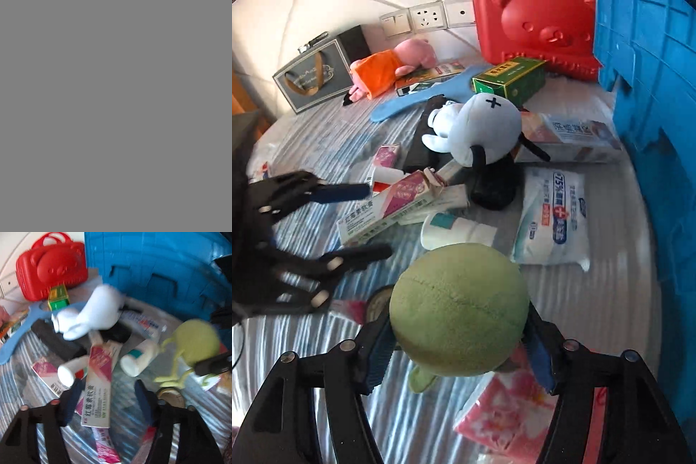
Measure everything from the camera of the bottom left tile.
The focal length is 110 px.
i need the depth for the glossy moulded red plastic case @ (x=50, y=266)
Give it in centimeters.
24.8 centimeters

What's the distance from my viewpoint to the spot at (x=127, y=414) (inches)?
4.8 inches

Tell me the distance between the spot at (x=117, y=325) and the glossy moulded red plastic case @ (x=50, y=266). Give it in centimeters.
33.4 centimeters

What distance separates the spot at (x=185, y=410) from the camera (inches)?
2.6 inches

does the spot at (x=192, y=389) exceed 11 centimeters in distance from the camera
yep

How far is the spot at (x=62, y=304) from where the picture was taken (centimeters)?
23.6 centimeters

